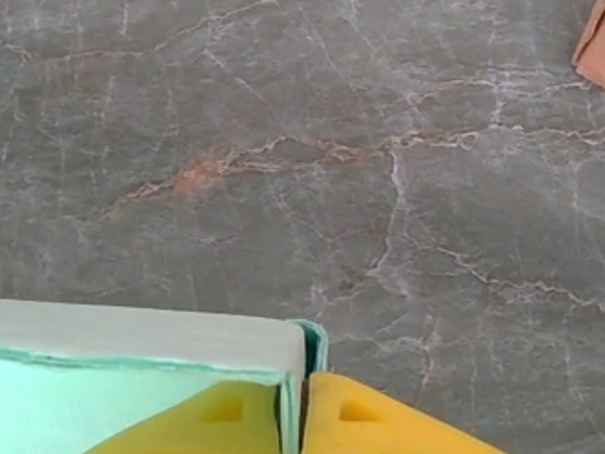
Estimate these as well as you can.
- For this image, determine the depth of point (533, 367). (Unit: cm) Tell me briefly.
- Maybe 20.2 centimetres.
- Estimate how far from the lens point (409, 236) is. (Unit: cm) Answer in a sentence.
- I'd estimate 21.4 centimetres.
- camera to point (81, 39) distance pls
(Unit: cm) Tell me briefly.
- Estimated at 23.9 centimetres.
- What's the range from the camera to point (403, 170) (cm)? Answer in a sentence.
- The depth is 22.0 centimetres.
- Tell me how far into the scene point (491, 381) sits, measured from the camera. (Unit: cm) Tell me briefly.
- Close to 20.1 centimetres.
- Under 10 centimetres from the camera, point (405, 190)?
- nope
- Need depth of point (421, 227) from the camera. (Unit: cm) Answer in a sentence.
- Its depth is about 21.5 centimetres.
